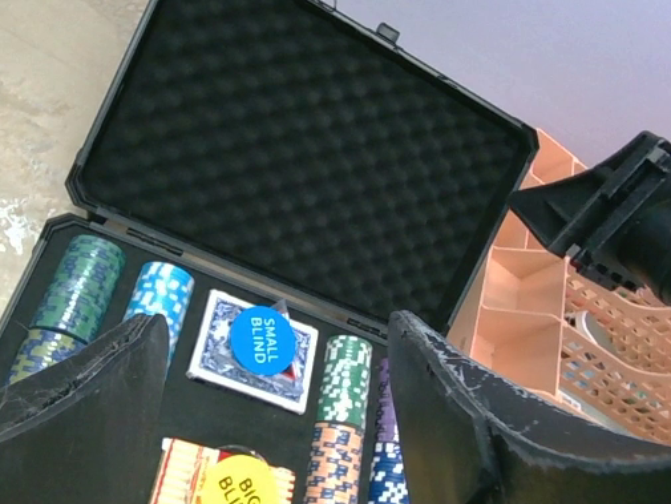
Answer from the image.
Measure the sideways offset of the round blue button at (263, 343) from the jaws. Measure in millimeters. About 22 mm left, I think.
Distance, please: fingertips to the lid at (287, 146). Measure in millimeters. It's 314 mm.
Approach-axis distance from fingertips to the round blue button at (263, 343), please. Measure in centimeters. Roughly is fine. About 13 cm along the axis.
